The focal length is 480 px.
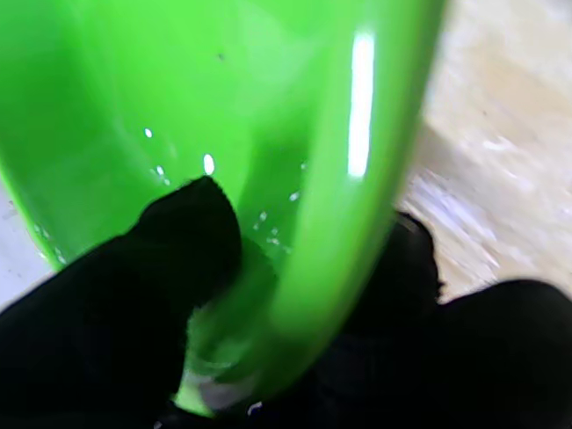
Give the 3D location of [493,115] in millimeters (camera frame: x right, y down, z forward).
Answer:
(100, -47, 231)

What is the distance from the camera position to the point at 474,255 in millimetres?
356

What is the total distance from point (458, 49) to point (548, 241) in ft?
0.420

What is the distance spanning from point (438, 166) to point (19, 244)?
54.0cm

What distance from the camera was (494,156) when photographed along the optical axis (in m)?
0.253

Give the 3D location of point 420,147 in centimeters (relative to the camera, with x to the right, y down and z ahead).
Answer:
(8.4, -4.1, 30.1)

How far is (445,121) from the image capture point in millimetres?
263

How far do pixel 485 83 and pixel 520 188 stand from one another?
0.221 ft

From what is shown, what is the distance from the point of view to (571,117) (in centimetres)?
19.7

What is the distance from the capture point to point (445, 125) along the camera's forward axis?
26.5 centimetres

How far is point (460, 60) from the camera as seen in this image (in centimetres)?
22.2

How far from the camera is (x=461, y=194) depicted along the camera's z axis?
30.5 cm

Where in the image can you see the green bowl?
(170, 64)

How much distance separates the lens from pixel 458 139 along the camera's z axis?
0.267 m
